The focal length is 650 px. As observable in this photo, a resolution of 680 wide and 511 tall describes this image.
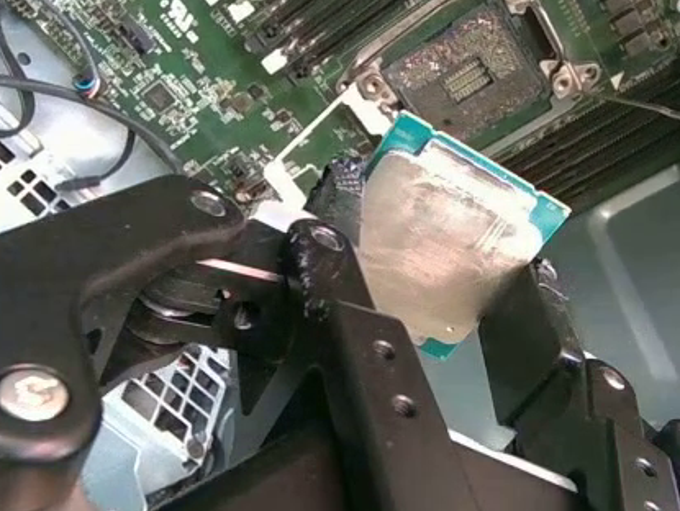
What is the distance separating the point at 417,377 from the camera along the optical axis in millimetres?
84

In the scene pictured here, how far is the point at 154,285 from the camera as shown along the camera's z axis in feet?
0.332

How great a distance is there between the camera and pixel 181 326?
0.339 feet

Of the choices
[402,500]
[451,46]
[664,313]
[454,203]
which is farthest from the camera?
[451,46]

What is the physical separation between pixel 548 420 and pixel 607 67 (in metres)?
0.219

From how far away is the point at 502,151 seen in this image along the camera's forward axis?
308 mm

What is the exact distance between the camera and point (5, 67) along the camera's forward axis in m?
0.301

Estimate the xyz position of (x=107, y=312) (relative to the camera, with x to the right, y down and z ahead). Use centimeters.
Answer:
(-3.0, 0.7, 8.6)

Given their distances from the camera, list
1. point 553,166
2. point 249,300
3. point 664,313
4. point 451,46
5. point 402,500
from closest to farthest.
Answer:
point 402,500 < point 249,300 < point 664,313 < point 451,46 < point 553,166

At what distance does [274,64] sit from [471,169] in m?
0.163

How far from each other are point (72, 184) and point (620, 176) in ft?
0.893

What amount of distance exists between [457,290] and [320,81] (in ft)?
0.576

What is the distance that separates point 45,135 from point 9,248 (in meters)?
0.291

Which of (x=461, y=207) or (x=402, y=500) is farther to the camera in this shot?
(x=461, y=207)

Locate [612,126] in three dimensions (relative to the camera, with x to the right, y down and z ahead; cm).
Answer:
(12.6, -6.0, 29.5)

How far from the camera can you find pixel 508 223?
141 mm

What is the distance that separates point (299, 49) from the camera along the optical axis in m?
0.286

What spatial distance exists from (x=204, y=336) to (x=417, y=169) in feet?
0.190

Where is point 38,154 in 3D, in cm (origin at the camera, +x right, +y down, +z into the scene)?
(-15.3, -5.1, 34.5)

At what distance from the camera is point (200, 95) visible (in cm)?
30.8

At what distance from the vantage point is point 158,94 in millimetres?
309

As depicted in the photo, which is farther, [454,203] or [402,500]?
[454,203]
